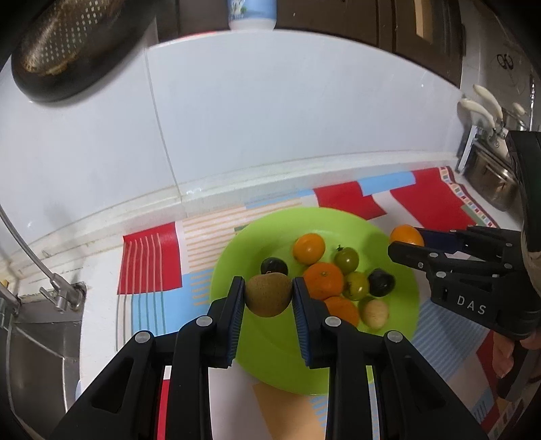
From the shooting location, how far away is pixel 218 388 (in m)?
0.139

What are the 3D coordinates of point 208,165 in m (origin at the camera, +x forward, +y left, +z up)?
(0.251, 0.077, 0.083)

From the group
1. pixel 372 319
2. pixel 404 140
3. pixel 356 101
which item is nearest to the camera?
pixel 372 319

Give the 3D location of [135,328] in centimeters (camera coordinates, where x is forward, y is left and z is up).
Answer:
(16.7, 14.0, -10.4)

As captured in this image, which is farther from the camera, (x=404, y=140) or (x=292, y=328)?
(x=404, y=140)

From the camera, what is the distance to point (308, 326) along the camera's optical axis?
7.9cm

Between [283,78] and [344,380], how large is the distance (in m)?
0.272

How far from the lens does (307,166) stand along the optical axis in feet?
0.971

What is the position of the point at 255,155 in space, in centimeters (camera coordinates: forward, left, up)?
(26.4, 1.6, 9.8)

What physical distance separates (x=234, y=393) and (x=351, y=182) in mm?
330

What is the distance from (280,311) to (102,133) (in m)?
0.265

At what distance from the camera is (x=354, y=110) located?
252 mm

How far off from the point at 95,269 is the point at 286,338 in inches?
11.44

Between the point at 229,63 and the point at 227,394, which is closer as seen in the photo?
the point at 227,394

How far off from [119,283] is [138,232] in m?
0.082

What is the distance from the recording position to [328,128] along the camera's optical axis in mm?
264

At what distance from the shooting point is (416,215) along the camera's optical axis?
11.13 inches

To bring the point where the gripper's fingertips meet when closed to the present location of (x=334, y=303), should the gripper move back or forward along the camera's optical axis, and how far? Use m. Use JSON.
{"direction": "forward", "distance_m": 0.026}

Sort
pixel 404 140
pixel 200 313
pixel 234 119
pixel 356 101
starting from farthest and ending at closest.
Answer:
pixel 404 140
pixel 356 101
pixel 234 119
pixel 200 313

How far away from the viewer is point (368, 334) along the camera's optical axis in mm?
73

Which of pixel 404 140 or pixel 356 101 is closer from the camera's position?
pixel 356 101

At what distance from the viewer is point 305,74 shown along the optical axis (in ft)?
0.656

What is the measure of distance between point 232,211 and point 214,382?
8.20 inches

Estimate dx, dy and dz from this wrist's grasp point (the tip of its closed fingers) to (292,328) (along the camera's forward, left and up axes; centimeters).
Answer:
(4.5, -2.3, -5.7)

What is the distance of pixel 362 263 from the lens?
8.67 inches

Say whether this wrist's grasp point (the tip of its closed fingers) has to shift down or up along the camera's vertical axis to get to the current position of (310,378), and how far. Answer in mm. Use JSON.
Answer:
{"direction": "down", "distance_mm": 84}

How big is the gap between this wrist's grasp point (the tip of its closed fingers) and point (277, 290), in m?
0.025
